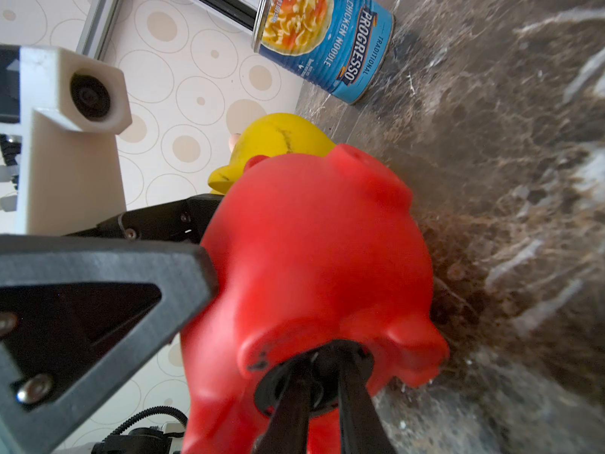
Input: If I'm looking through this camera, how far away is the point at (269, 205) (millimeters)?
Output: 84 mm
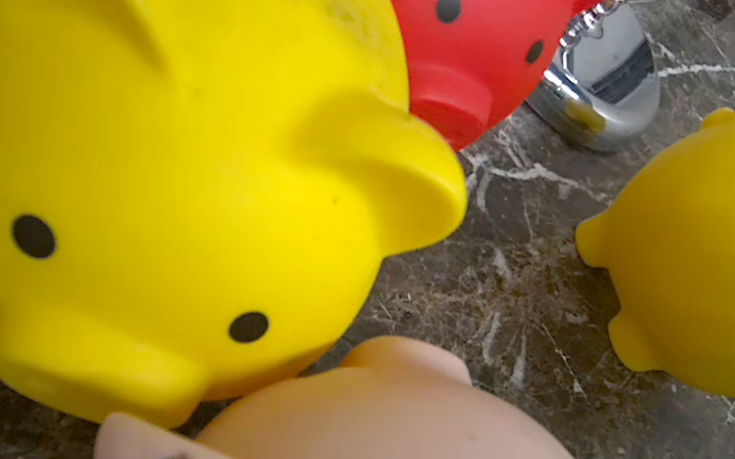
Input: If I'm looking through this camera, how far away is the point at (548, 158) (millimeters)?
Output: 329 mm
